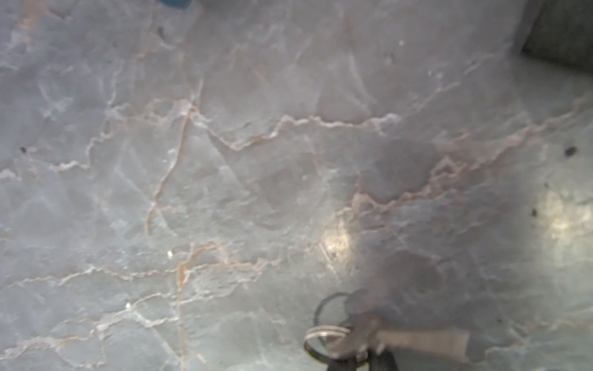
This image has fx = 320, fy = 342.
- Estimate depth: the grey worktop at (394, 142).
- 7.4 cm.
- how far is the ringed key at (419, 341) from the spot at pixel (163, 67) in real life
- 10.2 cm.
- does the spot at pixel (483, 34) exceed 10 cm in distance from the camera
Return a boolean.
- False
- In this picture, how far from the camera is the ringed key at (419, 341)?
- 8.9 cm.
